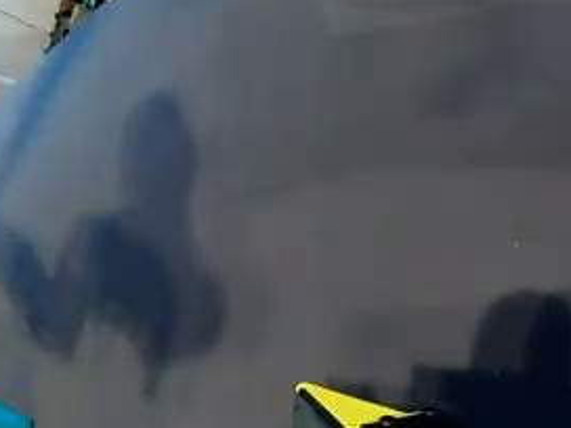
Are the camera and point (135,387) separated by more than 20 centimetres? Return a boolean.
true
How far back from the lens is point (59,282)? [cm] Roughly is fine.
roughly 50 centimetres
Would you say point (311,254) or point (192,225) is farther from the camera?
point (192,225)
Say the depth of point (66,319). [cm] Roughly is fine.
roughly 47 centimetres
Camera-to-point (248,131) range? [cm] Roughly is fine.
roughly 38 centimetres
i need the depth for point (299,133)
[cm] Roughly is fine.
roughly 35 centimetres
